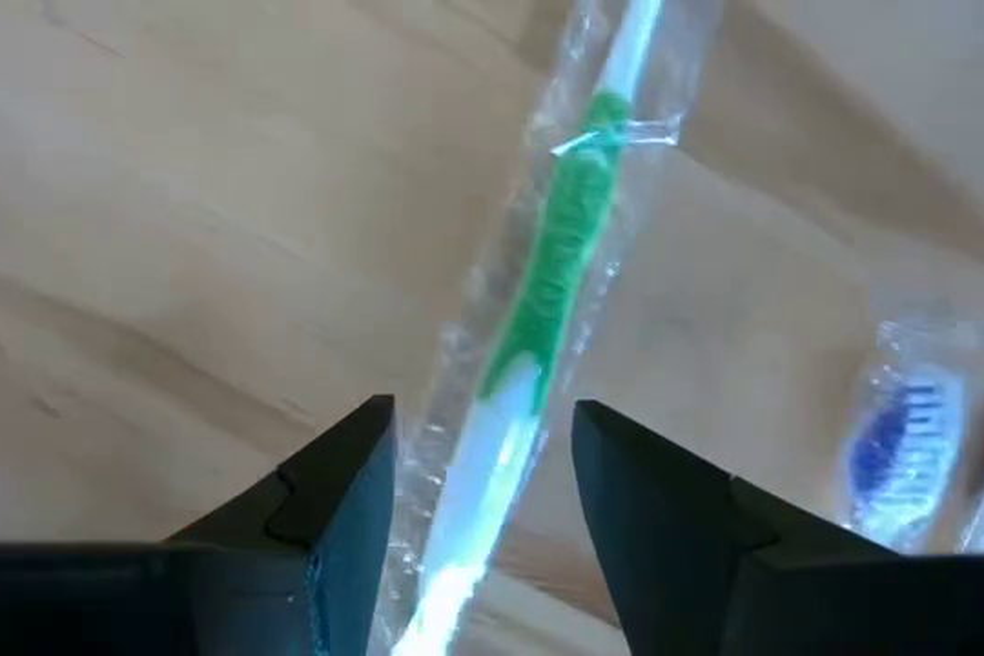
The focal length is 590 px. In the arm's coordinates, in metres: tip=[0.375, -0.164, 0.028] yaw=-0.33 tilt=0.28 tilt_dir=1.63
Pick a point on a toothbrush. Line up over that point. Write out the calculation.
Toothbrush: pixel (502, 421)
Where the gripper would land: (491, 419)
Gap right in the image ≈ 0.002 m
Gap up in the image ≈ 0.000 m
Image right, in the arm's axes = (cos(yaw), sin(yaw)) = (cos(-0.33), sin(-0.33)) = (0.946, -0.324)
Image up, in the arm's axes = (-sin(yaw), cos(yaw)) = (0.324, 0.946)
Move = gap right × image right + gap up × image up = 0.002 × (0.946, -0.324) + 0.000 × (0.324, 0.946) = (0.002, -0.001) m
Target = tip + move = (0.375, -0.164) + (0.002, -0.001) = (0.377, -0.165) m
Distance to move = √(0.002² + (-0.001)²) = 0.002 m
Lined up already (within 0.02 m)? 0.002 < 0.02, so yes
